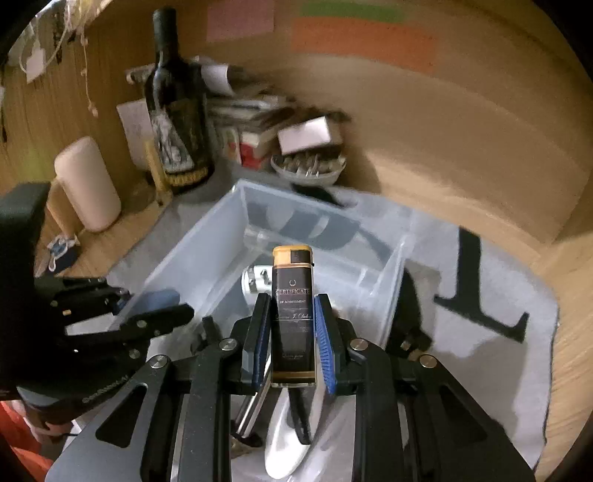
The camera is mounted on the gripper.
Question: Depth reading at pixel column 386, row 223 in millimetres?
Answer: Looking through the camera, pixel column 386, row 223 is about 276 mm away.

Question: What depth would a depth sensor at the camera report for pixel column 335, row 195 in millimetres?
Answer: The camera sees pixel column 335, row 195 at a depth of 296 mm.

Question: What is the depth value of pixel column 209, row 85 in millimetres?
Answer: From the viewpoint of this photo, pixel column 209, row 85 is 227 mm away.

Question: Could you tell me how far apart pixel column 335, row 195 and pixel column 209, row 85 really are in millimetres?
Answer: The distance from pixel column 335, row 195 to pixel column 209, row 85 is 224 mm.

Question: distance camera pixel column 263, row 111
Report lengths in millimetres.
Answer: The estimated depth of pixel column 263, row 111 from the camera is 243 mm.

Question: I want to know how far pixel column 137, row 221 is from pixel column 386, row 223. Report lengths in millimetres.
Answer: Going straight from pixel column 137, row 221 to pixel column 386, row 223 covers 366 mm.

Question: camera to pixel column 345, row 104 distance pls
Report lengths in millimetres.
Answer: The z-distance from the camera to pixel column 345, row 104 is 279 mm.

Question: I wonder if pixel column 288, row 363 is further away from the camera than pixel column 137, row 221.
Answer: no

